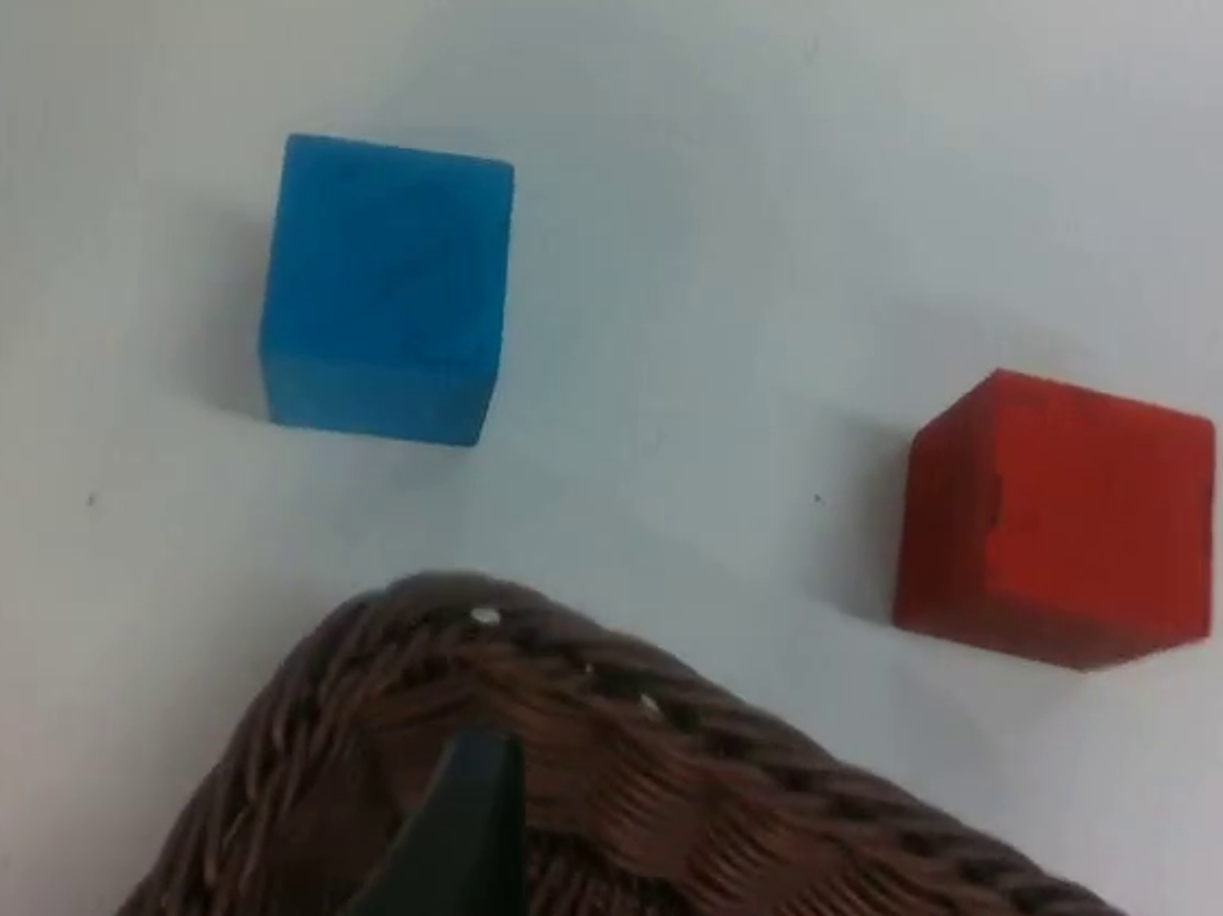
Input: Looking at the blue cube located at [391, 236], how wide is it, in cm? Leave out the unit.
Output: 4.8
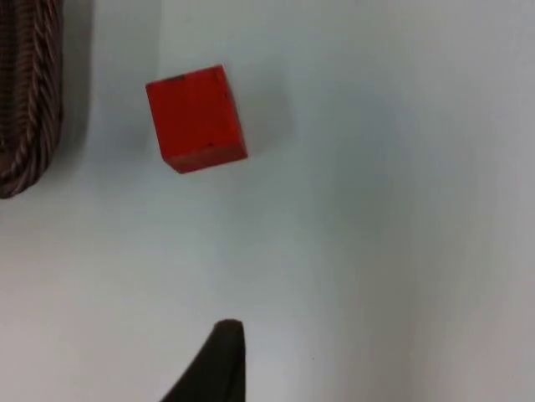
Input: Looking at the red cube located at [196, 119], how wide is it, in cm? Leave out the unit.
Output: 4.8
